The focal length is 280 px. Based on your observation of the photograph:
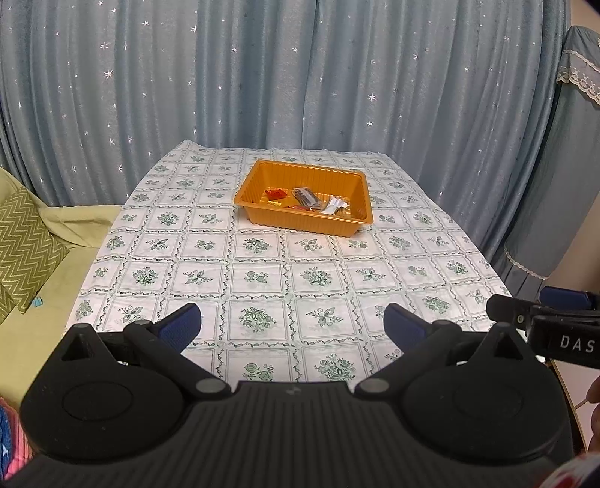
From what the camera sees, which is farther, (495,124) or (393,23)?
(495,124)

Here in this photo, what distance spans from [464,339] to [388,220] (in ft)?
1.942

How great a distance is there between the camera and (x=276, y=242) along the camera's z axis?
548 millimetres

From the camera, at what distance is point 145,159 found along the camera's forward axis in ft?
3.154

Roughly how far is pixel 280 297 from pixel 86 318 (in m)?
0.330

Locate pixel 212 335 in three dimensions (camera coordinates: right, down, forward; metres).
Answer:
(-0.113, 0.139, 0.369)

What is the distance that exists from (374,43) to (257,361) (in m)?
1.005

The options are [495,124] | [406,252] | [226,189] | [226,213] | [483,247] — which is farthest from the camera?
[483,247]

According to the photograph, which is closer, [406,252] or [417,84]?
[406,252]

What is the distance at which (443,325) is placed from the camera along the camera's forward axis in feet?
0.293

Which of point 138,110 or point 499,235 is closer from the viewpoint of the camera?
point 138,110

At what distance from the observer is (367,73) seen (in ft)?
2.795

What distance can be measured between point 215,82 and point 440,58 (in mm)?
878

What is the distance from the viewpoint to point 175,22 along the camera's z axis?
0.666 meters

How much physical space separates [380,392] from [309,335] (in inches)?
13.50

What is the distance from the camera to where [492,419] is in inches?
1.52

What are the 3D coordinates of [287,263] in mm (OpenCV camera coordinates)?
(-9, 47, 504)

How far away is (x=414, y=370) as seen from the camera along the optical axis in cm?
6.5

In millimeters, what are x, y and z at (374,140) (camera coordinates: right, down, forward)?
(314, -371, 1004)

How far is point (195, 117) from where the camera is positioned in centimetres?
89.4

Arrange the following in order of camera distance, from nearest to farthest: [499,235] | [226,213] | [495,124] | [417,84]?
[226,213]
[417,84]
[495,124]
[499,235]

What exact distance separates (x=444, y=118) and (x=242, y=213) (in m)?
0.943

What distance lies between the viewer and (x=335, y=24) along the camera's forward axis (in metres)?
0.741
